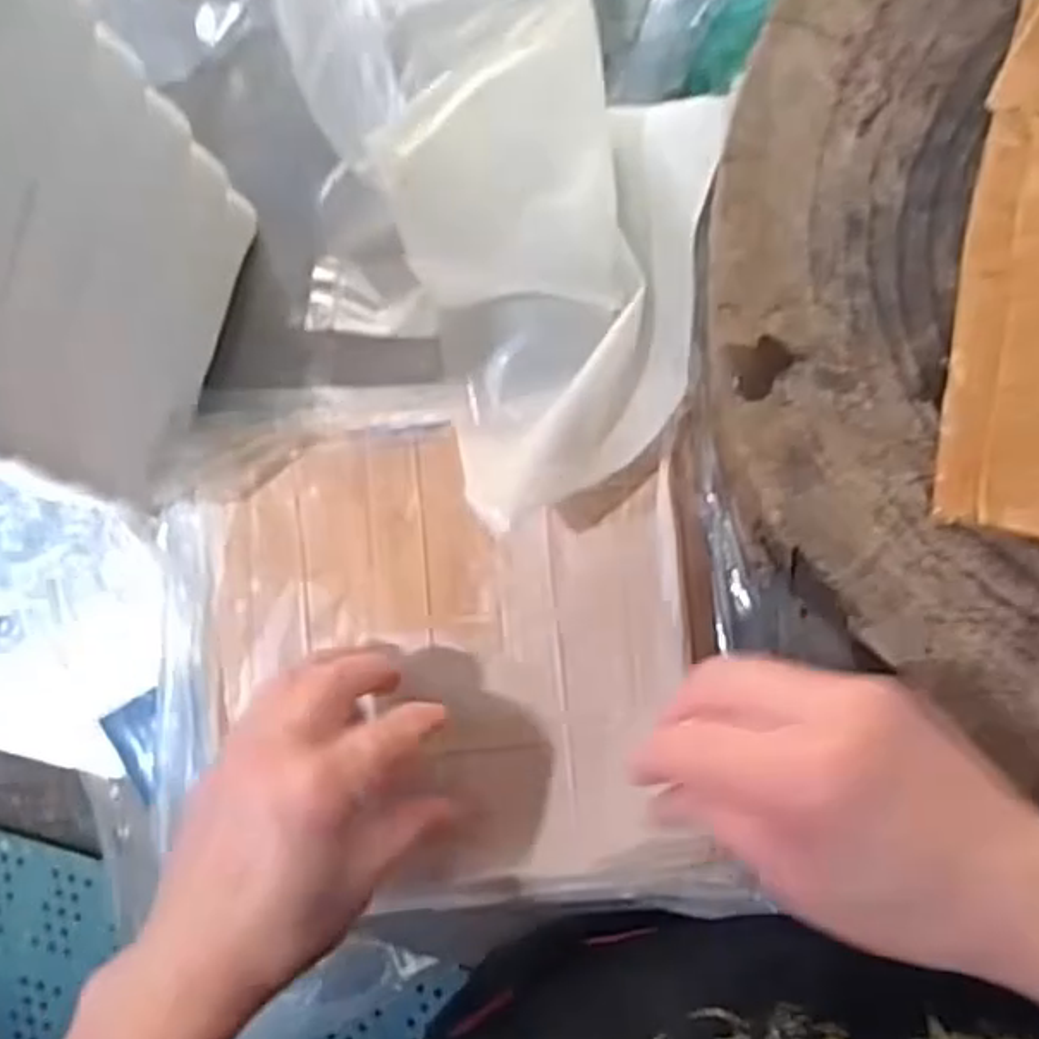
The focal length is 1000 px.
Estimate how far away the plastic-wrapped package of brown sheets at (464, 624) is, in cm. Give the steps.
Opposite edges: (162, 663), (689, 663)
Real size ≈ 22.6 cm
Size in the image = 689 - 162 = 527 px
Depth = focal length · real size / size in the image = 1000 · 22.6 / 527 = 42.9 cm
